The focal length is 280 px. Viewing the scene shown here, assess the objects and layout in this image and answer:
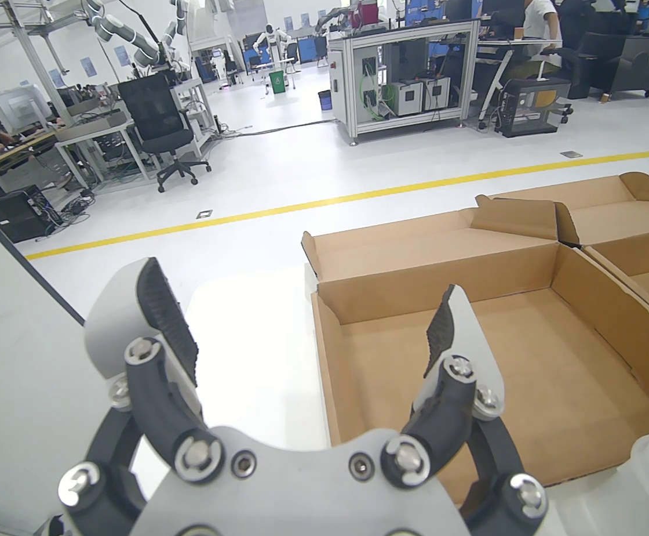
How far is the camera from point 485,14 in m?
2.525

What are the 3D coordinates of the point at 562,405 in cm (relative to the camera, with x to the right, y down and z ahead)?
(22.8, 13.1, 26.6)

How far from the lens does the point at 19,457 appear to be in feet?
0.984

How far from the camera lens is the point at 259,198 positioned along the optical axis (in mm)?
2307

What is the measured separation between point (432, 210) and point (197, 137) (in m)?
2.854

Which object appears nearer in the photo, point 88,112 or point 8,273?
point 8,273

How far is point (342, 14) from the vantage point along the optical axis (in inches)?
129.27

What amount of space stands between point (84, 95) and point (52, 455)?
446.8 centimetres

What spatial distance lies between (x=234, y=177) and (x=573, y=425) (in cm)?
289.6

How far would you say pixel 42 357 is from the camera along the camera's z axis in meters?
0.391

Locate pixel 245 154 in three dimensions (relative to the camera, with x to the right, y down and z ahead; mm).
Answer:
(-925, -1346, 3205)

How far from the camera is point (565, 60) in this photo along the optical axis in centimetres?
276.3

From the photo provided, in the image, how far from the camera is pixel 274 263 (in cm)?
166.4

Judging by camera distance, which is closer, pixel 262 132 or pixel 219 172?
pixel 219 172

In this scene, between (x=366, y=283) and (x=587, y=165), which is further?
(x=587, y=165)

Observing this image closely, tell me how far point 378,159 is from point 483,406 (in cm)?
274.2

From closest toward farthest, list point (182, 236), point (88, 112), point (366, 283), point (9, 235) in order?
point (366, 283), point (182, 236), point (9, 235), point (88, 112)

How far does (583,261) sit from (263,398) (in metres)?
0.405

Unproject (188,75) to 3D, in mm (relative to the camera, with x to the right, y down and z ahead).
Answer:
(-1815, -2574, 3483)

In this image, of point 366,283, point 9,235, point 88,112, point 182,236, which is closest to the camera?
point 366,283

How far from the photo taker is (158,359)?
0.074 metres

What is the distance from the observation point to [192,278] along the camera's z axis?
163.1cm

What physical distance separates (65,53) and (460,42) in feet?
16.205
